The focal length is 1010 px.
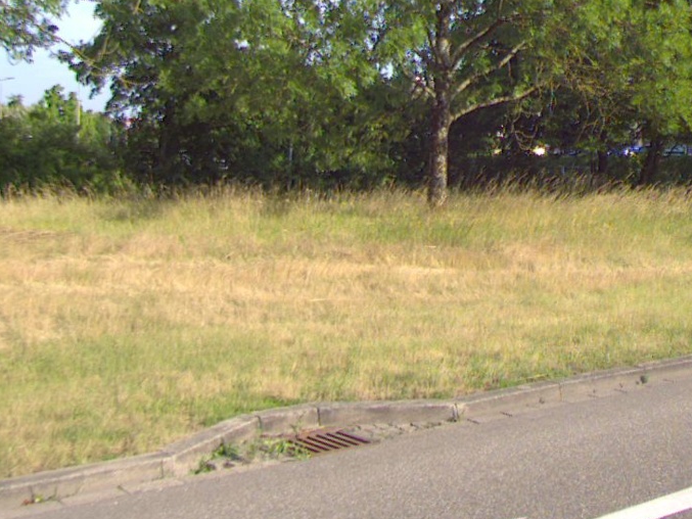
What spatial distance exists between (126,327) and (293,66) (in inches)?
410

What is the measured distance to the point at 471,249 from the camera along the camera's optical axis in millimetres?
14398

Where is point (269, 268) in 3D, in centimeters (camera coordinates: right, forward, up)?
(-92, 1267, -9)

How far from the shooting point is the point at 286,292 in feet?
36.6

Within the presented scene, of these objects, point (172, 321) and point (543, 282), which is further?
point (543, 282)

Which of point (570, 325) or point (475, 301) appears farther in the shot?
point (475, 301)

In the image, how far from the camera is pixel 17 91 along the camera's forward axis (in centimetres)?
937

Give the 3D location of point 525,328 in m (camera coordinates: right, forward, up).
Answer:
(1.69, 9.45, -0.62)

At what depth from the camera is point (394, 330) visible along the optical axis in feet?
30.3

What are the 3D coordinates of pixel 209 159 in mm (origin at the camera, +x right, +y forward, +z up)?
(-3974, 30332, 2852)

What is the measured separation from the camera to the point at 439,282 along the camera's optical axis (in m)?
12.5

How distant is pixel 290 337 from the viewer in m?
8.95

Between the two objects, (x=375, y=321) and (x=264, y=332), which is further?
(x=375, y=321)

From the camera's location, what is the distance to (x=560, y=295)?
11841mm

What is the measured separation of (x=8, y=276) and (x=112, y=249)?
2317mm

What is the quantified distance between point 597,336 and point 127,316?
14.1ft

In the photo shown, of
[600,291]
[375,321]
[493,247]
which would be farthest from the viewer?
[493,247]

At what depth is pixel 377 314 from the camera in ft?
34.0

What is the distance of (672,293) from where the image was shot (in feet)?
39.7

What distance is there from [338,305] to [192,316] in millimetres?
1644

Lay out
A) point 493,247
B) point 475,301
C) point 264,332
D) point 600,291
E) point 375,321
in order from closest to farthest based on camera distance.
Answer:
point 264,332 → point 375,321 → point 475,301 → point 600,291 → point 493,247

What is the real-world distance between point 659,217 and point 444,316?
875 centimetres

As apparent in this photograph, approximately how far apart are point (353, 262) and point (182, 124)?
726 inches
